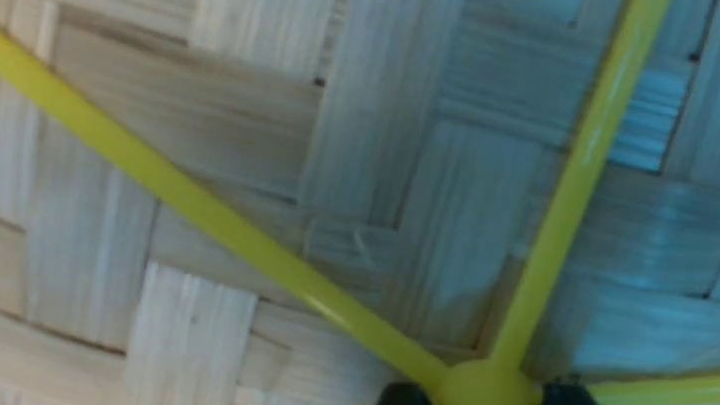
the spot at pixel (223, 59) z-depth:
11 cm.
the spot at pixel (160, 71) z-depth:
11 cm.
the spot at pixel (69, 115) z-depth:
12 cm.
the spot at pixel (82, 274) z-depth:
12 cm.
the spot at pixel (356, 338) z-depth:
12 cm.
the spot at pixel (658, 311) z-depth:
12 cm.
